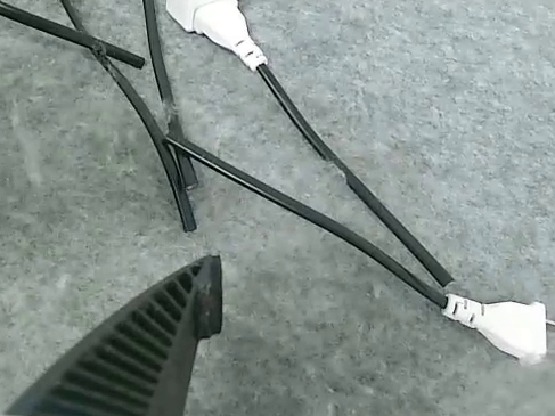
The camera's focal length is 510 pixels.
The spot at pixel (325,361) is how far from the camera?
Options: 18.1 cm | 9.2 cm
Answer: 18.1 cm
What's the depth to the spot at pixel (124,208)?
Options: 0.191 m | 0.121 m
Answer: 0.191 m
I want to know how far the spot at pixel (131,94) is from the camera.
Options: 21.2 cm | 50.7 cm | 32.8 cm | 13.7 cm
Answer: 21.2 cm
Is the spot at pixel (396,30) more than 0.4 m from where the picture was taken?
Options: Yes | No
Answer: No
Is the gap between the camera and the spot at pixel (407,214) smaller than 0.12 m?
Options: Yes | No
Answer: No
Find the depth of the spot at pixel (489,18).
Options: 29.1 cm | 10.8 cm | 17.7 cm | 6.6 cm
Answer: 29.1 cm
